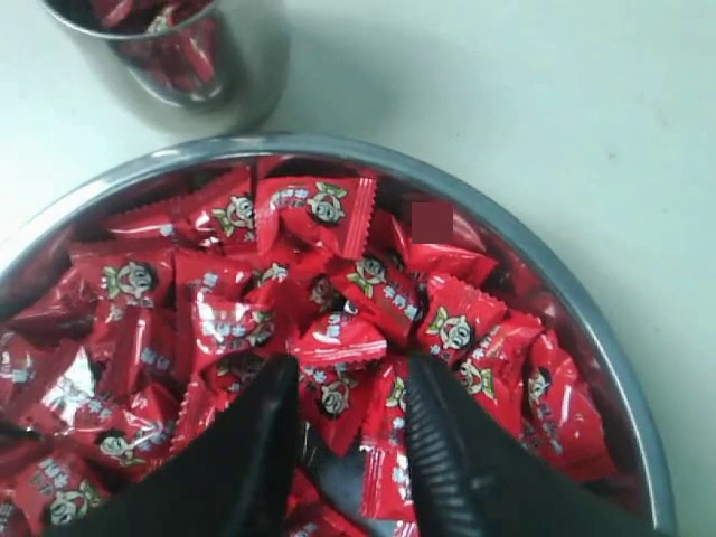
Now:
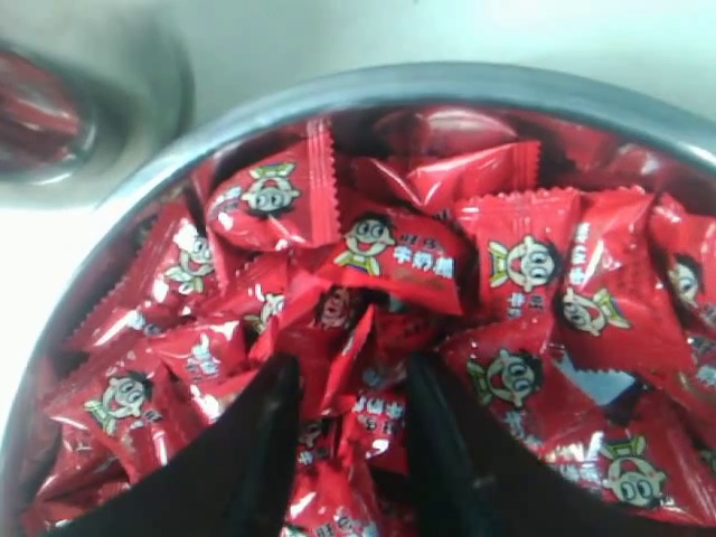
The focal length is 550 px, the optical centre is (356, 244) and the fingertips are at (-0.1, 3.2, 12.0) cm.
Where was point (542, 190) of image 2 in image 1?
[486, 294]
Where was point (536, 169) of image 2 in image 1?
[485, 278]
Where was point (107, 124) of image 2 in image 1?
[226, 89]
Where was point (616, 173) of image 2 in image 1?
[530, 305]
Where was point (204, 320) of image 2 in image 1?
[223, 258]
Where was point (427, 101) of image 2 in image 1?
[449, 202]
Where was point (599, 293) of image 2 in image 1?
[485, 370]
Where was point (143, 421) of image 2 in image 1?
[139, 304]
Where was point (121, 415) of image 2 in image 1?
[126, 290]
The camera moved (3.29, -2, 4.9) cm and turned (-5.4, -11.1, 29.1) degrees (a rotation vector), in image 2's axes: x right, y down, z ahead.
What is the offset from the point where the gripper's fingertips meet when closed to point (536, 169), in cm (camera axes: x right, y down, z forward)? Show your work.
In image 1: (485, 278)
Lens distortion: small
With the camera's turn undone = (485, 278) rotated by (5.4, 11.1, -29.1) degrees = (587, 129)
Parallax in x = 587 - 536 = 51 px
Pixels from centre = 587 - 356 = 231 px
Depth = (focal length * move right - pixels from centre * move ahead) / parallax = (550 * 3.29 - 231 * 4.9) / 51 = (1809.5 - 1131.9) / 51 = 677.6 / 51 = 13.3 cm
Right of the camera = (x - centre x) * depth / focal length = (536 - 356) * 13.3 / 550 = 4.4 cm
Down from the camera = (y - centre y) * depth / focal length = (169 - 244) * 13.3 / 550 = -1.8 cm
From the fingertips = (right, down, depth) - fingertips = (4.4, -1.8, 13.3) - (-0.1, 3.2, 12.0) = (4.5, -5.0, 1.3) cm
If I closed now, would that point be between the fingertips? no
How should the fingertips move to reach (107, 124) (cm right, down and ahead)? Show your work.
In image 1: (226, 89)
Lens distortion: small
With the camera's turn undone = (226, 89) rotated by (5.4, 11.1, -29.1) degrees = (258, 97)
Parallax in x = 258 - 107 = 151 px
Pixels from centre = 258 - 356 = -98 px
Depth = (focal length * move right - pixels from centre * move ahead) / parallax = (550 * 3.29 - (-98) * 4.9) / 151 = (1809.5 - (-480.2)) / 151 = 2289.7 / 151 = 15.2 cm
Right of the camera = (x - centre x) * depth / focal length = (107 - 356) * 15.2 / 550 = -6.9 cm
Down from the camera = (y - centre y) * depth / focal length = (124 - 244) * 15.2 / 550 = -3.3 cm
From the fingertips = (right, down, depth) - fingertips = (-6.9, -3.3, 15.2) - (-0.1, 3.2, 12.0) = (-6.8, -6.5, 3.2) cm
If I closed now, would that point be between the fingertips? no
